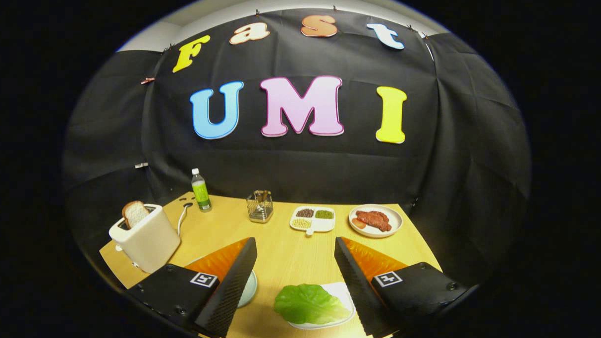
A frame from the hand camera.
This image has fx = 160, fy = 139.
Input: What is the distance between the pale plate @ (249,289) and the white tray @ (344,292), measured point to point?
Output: 20.7 cm
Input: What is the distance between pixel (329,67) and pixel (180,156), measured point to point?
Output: 99.5 cm
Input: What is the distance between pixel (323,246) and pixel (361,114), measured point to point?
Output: 61.3 cm
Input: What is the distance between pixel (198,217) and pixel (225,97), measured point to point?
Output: 65.8 cm
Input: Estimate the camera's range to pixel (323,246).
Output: 42.5 cm
